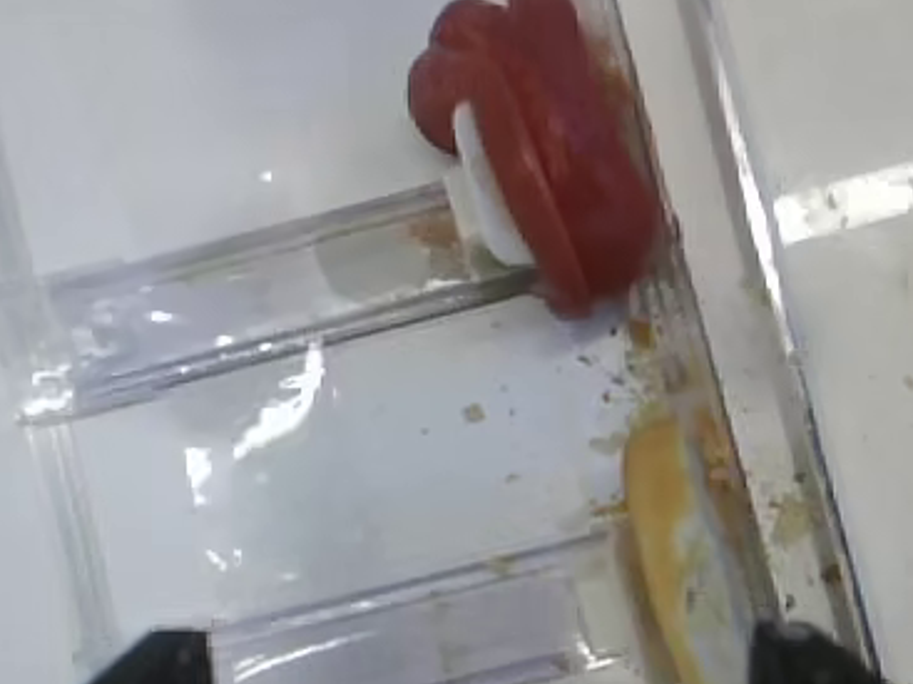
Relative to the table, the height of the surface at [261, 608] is 0.0 cm.
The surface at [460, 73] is 5.4 cm above the table.
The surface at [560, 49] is 4.6 cm above the table.
